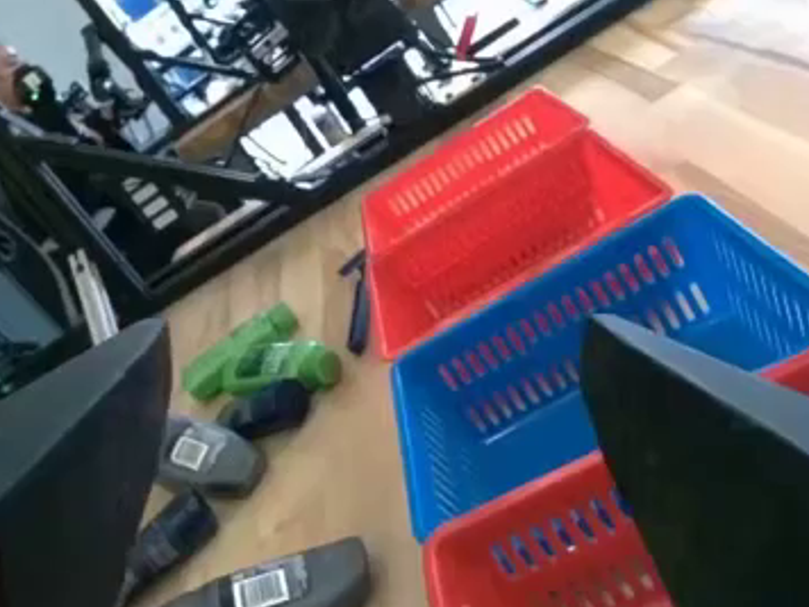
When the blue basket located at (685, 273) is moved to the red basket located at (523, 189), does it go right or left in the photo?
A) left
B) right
A) left
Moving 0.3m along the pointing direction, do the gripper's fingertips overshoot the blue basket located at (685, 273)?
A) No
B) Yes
B) Yes
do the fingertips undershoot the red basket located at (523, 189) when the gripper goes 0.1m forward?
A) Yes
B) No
A) Yes
